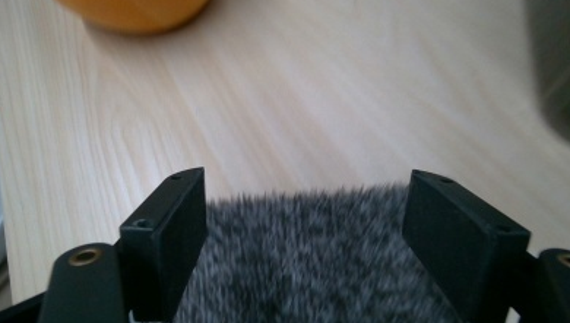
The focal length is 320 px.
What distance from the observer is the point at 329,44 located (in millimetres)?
202

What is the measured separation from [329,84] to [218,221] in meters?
0.104

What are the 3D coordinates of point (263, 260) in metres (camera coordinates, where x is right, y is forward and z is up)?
(-0.008, 0.122, -0.038)

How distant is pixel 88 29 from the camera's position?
218mm

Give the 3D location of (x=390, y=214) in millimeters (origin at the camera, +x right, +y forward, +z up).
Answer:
(43, 132, -22)

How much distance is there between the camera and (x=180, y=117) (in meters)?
0.177

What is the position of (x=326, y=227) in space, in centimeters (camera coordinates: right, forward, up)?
(1.7, 12.9, -2.7)

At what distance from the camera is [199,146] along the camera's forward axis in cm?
16.7

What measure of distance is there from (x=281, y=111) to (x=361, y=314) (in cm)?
10.8

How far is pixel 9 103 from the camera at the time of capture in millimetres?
187

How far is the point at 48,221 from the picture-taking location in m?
0.148

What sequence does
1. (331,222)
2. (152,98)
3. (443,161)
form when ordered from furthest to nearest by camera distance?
(152,98) > (443,161) > (331,222)

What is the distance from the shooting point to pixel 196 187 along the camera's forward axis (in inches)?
3.54

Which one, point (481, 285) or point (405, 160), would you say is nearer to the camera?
point (481, 285)

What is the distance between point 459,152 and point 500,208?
3.2 cm

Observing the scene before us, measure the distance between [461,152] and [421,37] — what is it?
0.085 meters

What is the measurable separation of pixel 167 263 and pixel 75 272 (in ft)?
0.058

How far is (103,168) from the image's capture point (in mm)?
162

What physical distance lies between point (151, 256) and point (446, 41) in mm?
209

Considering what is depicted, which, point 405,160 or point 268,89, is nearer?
point 405,160

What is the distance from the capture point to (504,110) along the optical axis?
174 mm

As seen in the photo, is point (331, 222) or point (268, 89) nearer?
point (331, 222)

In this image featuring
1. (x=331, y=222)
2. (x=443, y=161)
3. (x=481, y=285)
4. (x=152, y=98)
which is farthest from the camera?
(x=152, y=98)
